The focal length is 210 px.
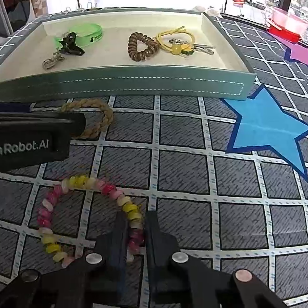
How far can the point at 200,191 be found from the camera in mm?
142

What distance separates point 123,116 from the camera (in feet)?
0.588

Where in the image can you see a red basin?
[287,23]

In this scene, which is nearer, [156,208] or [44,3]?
[156,208]

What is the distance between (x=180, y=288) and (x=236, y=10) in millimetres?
2153

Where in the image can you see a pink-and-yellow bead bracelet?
(85,216)

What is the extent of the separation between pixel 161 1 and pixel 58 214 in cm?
188.4

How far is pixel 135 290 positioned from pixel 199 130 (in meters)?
0.133

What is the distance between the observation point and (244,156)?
162mm

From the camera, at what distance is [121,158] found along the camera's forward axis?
0.154 m

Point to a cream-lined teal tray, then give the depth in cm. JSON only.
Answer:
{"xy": [116, 87], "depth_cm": 18.6}

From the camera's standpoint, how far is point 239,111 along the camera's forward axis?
194 millimetres

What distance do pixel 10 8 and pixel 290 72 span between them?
5.815 ft

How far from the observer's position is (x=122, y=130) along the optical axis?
0.170 m

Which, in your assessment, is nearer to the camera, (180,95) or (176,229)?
(176,229)

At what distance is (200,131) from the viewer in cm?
17.4

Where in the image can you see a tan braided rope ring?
(89, 119)

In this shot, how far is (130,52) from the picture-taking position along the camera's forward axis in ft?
0.742

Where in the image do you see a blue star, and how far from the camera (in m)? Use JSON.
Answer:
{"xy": [268, 127], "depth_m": 0.185}

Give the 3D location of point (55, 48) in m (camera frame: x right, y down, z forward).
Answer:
(-0.142, -0.161, 0.257)

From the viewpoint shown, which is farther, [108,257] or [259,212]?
[259,212]

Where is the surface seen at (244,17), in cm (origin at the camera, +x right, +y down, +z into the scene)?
(89.5, -130.3, 153.8)
